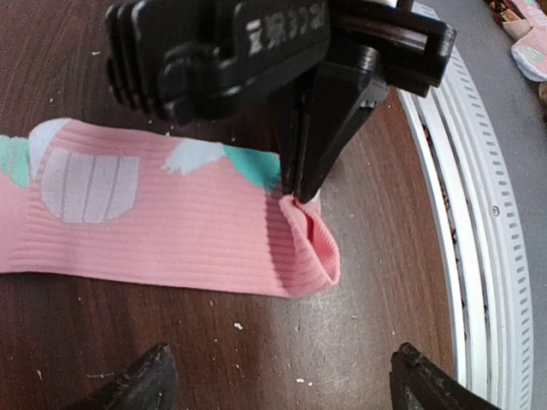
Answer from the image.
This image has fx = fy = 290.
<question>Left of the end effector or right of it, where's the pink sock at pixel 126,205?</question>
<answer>Should be left.</answer>
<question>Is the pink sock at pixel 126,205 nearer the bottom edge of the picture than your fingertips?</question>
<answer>No.</answer>
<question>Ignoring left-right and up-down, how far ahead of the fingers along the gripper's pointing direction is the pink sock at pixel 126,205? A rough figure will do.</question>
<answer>Around 3in forward.</answer>
